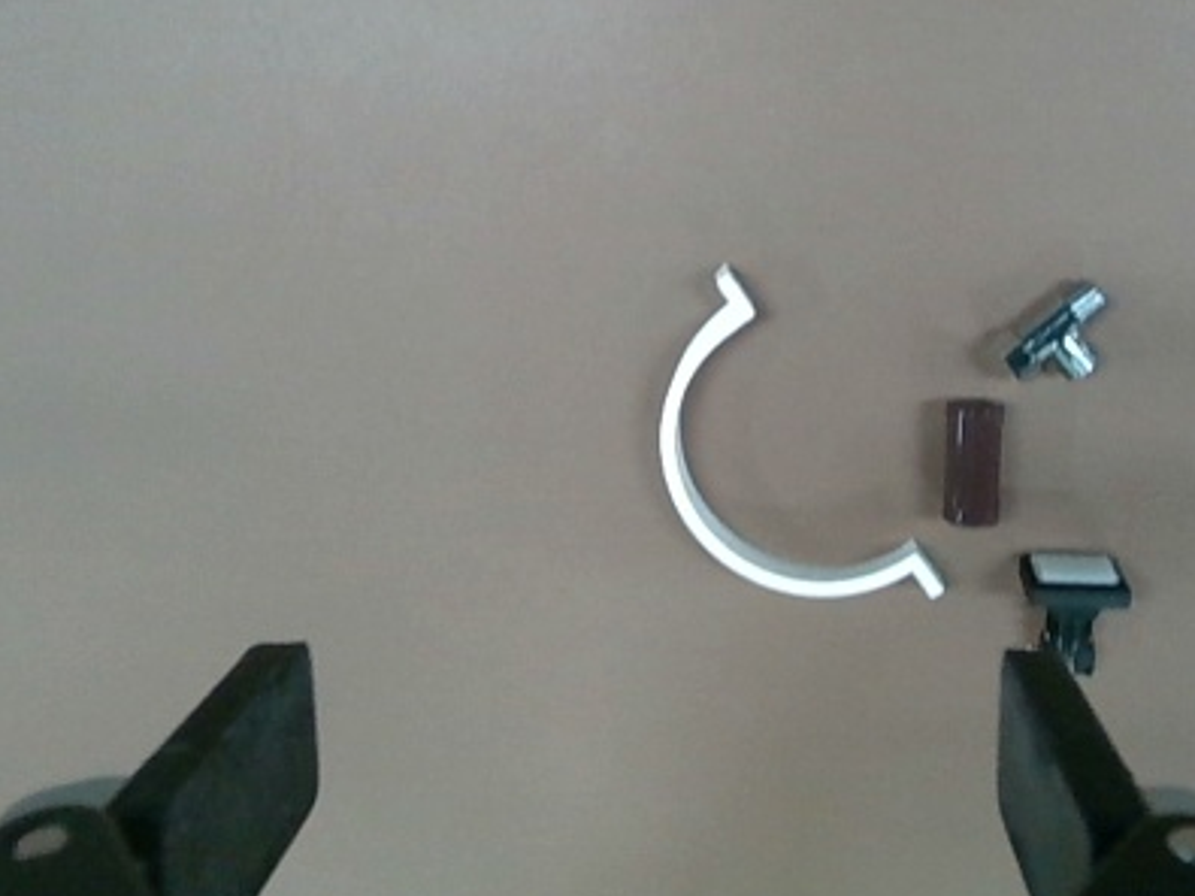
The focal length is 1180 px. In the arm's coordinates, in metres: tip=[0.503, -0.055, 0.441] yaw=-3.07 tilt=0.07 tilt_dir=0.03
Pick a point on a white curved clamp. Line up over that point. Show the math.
White curved clamp: pixel (757, 564)
Where the gripper would land: (767, 318)
Gap right in the image ≈ -0.007 m
Gap up in the image ≈ -0.125 m
Image right, in the arm's axes = (cos(yaw), sin(yaw)) = (cos(-3.07), sin(-3.07)) = (-0.997, -0.072)
Image up, in the arm's axes = (-sin(yaw), cos(yaw)) = (0.072, -0.997)
Move = gap right * image right + gap up * image up = -0.007 * (-0.997, -0.072) + (-0.125) * (0.072, -0.997) = (-0.002, 0.125) m
New position = tip + move = (0.503, -0.055) + (-0.002, 0.125) = (0.501, 0.070) m
Distance to move = sqrt((-0.002)^2 + 0.125^2) = 0.125 m
Already lined up (within 0.02 m)? 0.125 >= 0.02, so no
